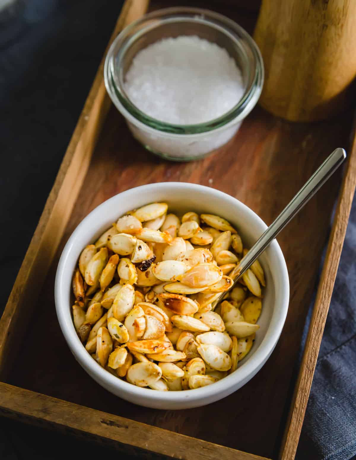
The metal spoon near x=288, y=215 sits 36.4 cm from the camera.
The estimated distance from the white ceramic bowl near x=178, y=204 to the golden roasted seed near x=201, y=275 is 5.3 cm.
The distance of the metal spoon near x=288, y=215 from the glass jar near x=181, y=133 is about 8.8 cm.
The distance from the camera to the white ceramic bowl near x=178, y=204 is 41.4 cm.
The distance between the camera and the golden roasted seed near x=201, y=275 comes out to 37.6 cm.
